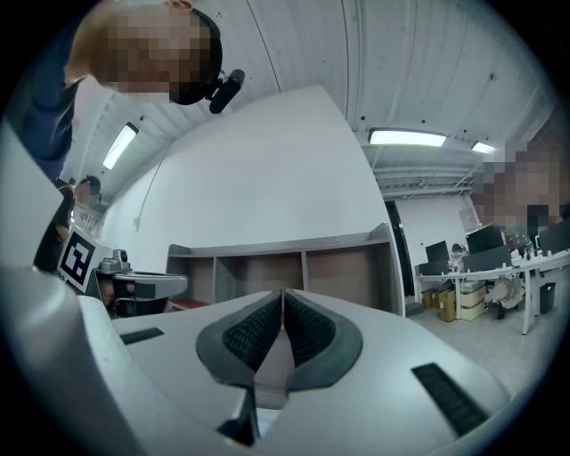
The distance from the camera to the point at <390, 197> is 2893 mm.
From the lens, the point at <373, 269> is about 421 mm away.
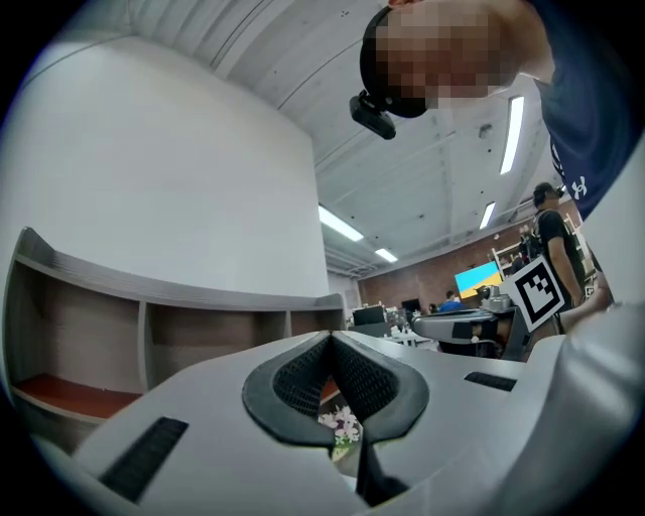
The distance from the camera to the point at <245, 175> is 568 mm.
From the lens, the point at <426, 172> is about 1865 mm away.
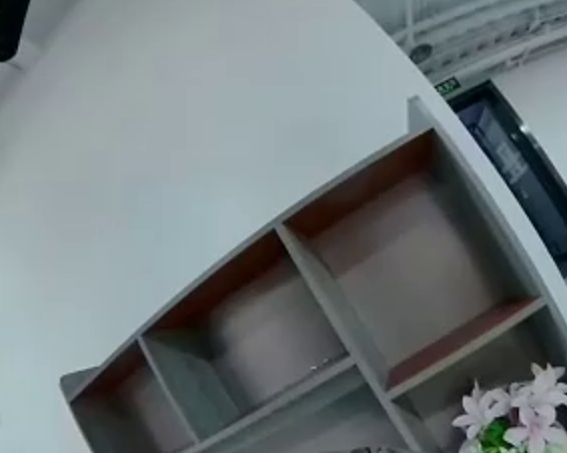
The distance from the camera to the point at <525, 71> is 2837 mm.
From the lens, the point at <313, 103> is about 616 mm away.
